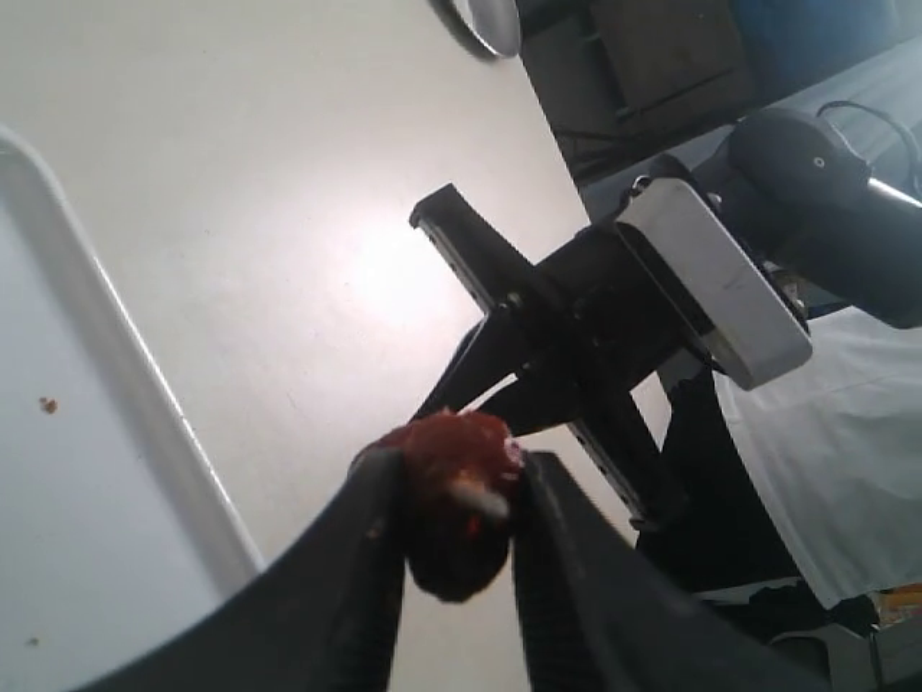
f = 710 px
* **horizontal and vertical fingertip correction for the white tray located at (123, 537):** 0.133 m left / 0.108 m down
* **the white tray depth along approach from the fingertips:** 0.131 m
